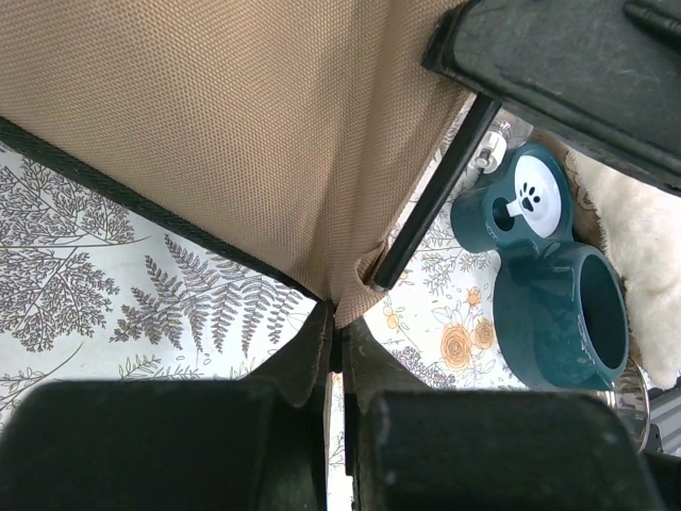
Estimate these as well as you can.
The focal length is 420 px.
more distant: pixel (x=265, y=351) or pixel (x=102, y=270):
pixel (x=265, y=351)
camera-to-pixel (x=299, y=234) distance:
0.145 meters
lens-to-pixel (x=61, y=368) distance:
0.224 meters
